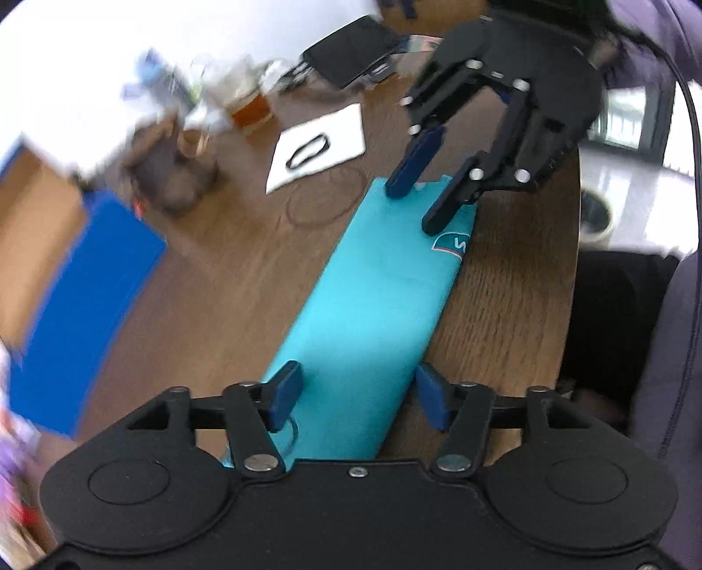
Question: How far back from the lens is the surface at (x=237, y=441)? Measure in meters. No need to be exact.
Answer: 0.07 meters

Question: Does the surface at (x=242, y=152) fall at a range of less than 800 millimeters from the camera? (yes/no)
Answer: yes

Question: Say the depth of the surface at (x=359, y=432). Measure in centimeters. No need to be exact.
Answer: 14 centimeters

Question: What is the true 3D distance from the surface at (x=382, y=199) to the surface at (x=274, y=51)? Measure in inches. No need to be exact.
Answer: 31 inches

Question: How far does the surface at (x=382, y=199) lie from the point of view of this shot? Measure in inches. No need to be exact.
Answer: 8 inches

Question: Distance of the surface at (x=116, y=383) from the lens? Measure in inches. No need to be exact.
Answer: 10 inches

